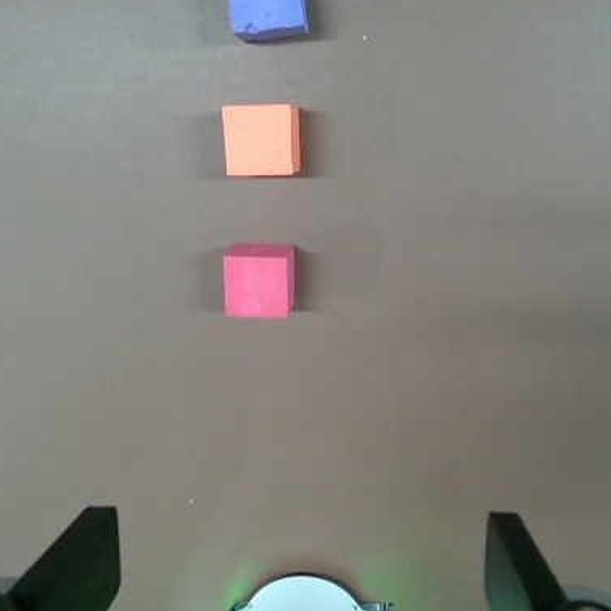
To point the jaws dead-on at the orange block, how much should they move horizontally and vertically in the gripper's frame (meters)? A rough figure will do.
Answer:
0.06 meters to the left, 0.18 meters up
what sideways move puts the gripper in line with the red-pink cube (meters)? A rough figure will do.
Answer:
0.07 meters to the left
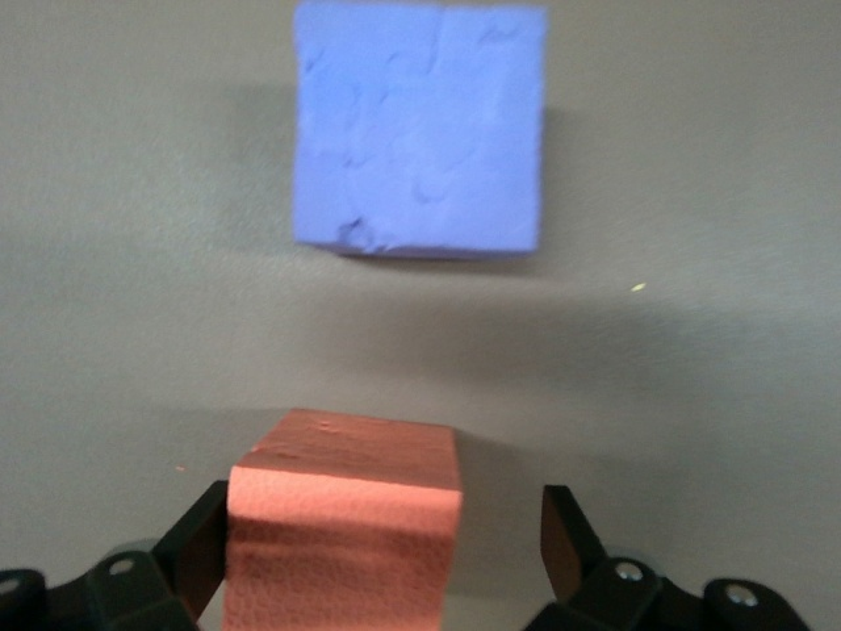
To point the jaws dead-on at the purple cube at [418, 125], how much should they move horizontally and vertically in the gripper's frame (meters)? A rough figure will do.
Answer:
0.01 meters to the right, 0.11 meters up
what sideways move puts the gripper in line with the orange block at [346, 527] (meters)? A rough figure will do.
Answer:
0.01 meters to the left
